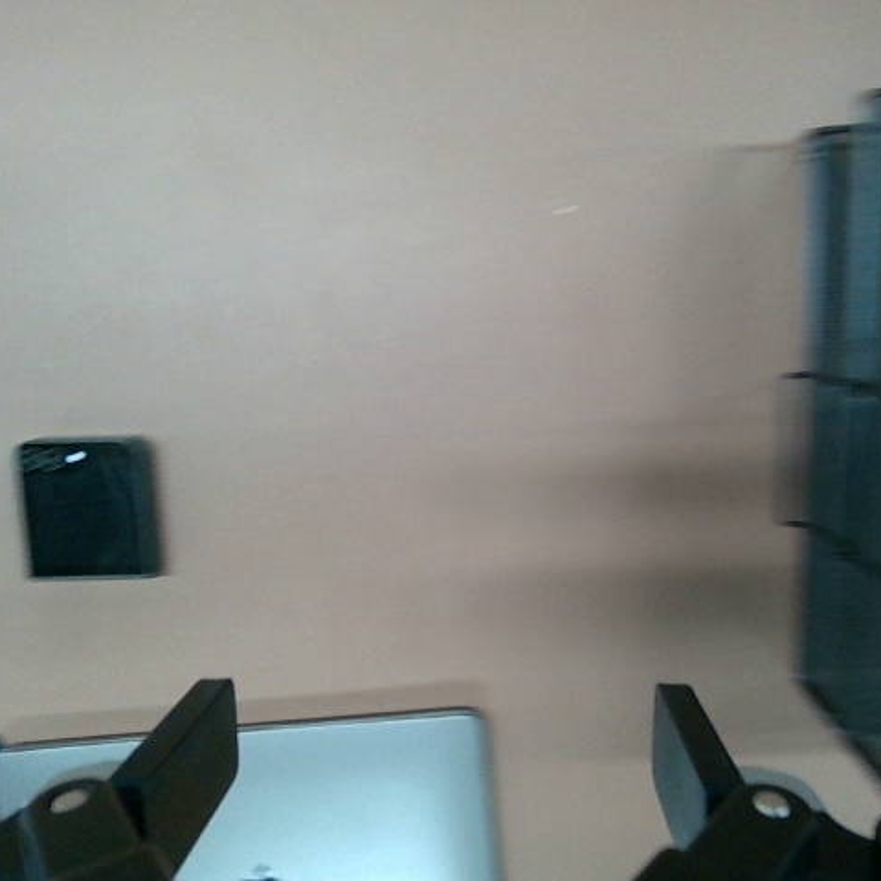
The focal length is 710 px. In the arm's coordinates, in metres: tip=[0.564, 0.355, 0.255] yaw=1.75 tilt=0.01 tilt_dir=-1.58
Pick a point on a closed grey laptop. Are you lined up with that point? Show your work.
Closed grey laptop: at (276, 791)
Going straight down, the gripper lands at: (479, 494)
Gap right in the image ≈ -0.130 m
Gap up in the image ≈ -0.187 m
Image right, in the arm's axes = (cos(yaw), sin(yaw)) = (cos(1.75), sin(1.75)) = (-0.178, 0.984)
Image up, in the arm's axes = (-sin(yaw), cos(yaw)) = (-0.984, -0.178)
Move = gap right * image right + gap up * image up = -0.130 * (-0.178, 0.984) + (-0.187) * (-0.984, -0.178) = (0.207, -0.095) m
Target = tip + move = (0.564, 0.355) + (0.207, -0.095) = (0.771, 0.260) m
Length of the move = sqrt(0.207^2 + (-0.095)^2) = 0.228 m
Lined up (within 0.02 m)? 0.228 >= 0.02, so no
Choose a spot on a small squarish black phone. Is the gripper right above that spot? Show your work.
Small squarish black phone: at (87, 509)
Going straight down, the gripper lands at: (479, 494)
Gap right in the image ≈ -0.228 m
Gap up in the image ≈ -0.003 m
Image right, in the arm's axes = (cos(yaw), sin(yaw)) = (cos(1.75), sin(1.75)) = (-0.178, 0.984)
Image up, in the arm's axes = (-sin(yaw), cos(yaw)) = (-0.984, -0.178)
Move = gap right * image right + gap up * image up = -0.228 * (-0.178, 0.984) + (-0.003) * (-0.984, -0.178) = (0.044, -0.224) m
Target = tip + move = (0.564, 0.355) + (0.044, -0.224) = (0.608, 0.131) m
Length of the move = sqrt(0.044^2 + (-0.224)^2) = 0.228 m
Lined up (within 0.02 m)? 0.228 >= 0.02, so no
